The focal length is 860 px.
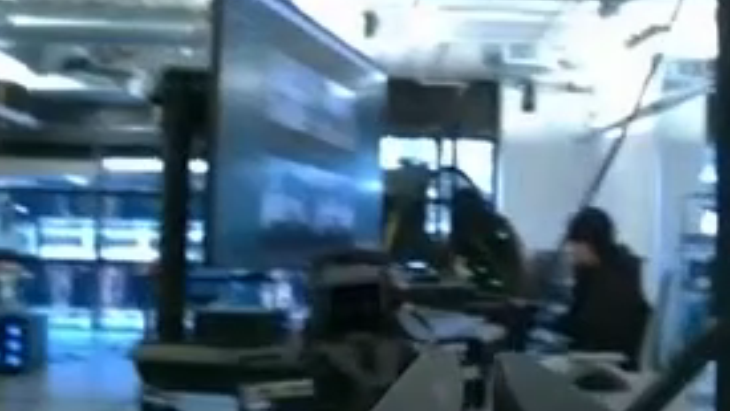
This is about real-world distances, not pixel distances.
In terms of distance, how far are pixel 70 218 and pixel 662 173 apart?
349.1 centimetres

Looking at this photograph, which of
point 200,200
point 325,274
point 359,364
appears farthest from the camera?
point 200,200

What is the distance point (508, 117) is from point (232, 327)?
3900mm

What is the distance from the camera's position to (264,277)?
1.258 meters

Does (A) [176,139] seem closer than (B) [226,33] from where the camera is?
No

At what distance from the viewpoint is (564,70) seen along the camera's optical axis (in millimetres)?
5005

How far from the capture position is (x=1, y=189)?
5234mm

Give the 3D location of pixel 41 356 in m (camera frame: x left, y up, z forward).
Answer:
(1.915, -0.899, 5.117)

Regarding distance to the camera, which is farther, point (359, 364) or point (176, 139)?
point (176, 139)

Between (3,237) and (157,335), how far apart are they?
4.324m

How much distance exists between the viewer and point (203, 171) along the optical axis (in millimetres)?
1160

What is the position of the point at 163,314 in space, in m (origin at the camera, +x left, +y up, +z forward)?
(0.301, -0.163, 1.290)

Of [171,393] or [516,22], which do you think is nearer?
[171,393]

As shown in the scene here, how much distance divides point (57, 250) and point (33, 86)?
103.0cm

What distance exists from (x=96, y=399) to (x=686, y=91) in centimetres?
383.6

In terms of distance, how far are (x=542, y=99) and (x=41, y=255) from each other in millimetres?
3120

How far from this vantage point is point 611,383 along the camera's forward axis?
135.5 cm

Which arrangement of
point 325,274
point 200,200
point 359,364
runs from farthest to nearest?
point 200,200 → point 325,274 → point 359,364

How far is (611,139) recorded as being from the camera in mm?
4979

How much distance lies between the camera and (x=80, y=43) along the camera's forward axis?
5148 millimetres

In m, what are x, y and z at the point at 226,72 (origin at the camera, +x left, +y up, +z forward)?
(0.186, 0.179, 1.178)

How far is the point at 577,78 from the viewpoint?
500.0 cm

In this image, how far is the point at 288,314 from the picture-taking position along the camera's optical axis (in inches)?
51.60
